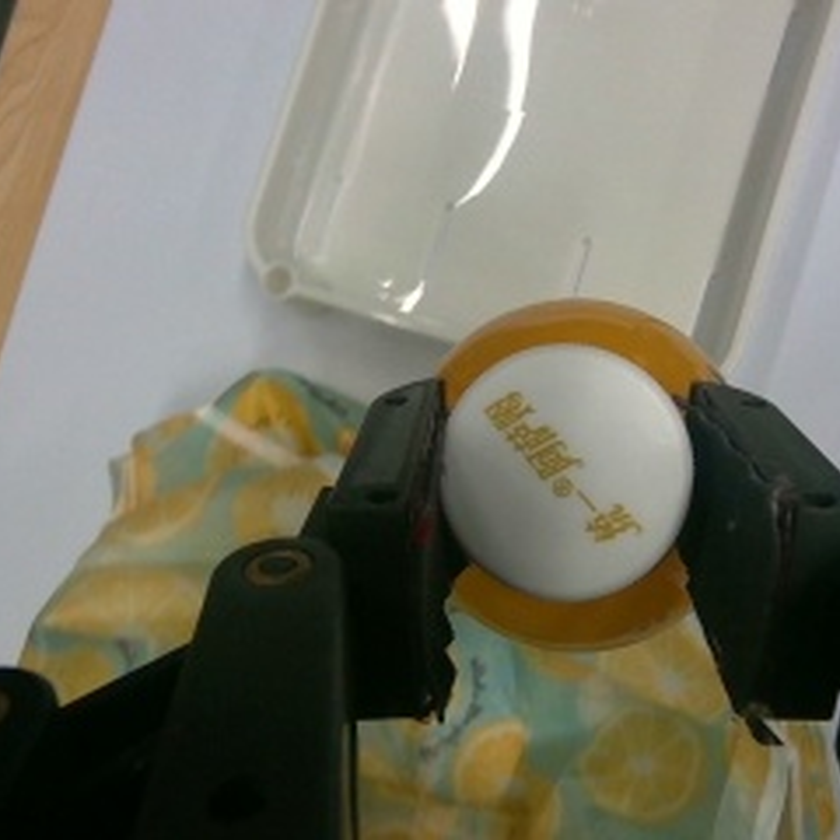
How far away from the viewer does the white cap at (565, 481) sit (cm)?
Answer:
9.2 cm
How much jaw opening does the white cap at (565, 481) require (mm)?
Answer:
30 mm
